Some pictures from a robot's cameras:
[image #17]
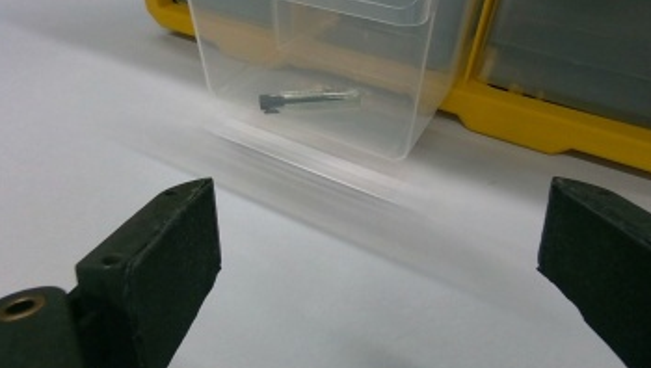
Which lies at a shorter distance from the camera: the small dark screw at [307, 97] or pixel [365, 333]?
Pixel [365, 333] is the nearer one.
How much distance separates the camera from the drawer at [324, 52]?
It's 17 centimeters away.
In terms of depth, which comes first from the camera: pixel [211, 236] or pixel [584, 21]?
Going with pixel [211, 236].
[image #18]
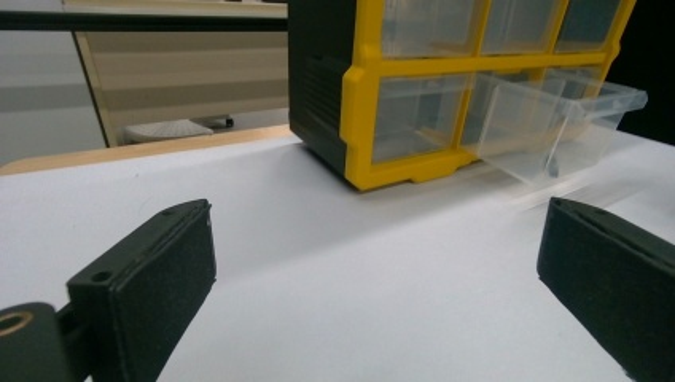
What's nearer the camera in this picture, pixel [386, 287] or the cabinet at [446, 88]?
Pixel [386, 287], by the look of it.
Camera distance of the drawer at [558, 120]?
Its depth is about 28 centimeters.
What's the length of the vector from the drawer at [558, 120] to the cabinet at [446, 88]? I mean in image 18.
9 centimeters
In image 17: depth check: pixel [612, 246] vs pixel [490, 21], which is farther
It's pixel [490, 21].
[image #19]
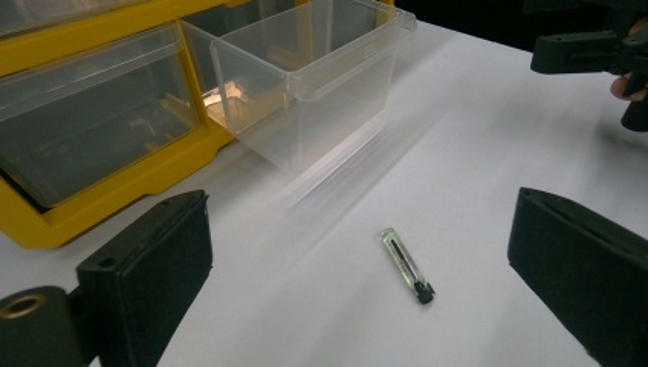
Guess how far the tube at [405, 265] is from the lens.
Looks like 21 centimeters.
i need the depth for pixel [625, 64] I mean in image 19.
Looks like 20 centimeters.
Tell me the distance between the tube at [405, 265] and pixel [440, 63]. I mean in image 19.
roughly 28 centimeters
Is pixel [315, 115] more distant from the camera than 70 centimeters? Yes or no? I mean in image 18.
no
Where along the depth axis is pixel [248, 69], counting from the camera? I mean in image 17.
Maybe 19 centimeters.
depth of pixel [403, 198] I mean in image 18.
That's 33 centimeters.
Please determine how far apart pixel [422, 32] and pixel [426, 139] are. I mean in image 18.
It comes to 10 centimeters.
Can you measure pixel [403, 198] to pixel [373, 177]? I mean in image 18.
Roughly 4 centimeters in a straight line.
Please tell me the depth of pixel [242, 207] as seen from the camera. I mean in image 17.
About 19 centimeters from the camera.
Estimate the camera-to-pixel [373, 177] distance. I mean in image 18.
It's roughly 32 centimeters from the lens.
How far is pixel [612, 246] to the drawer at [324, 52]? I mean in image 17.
12 centimeters or so.
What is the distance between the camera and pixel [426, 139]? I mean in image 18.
It's about 35 centimeters away.
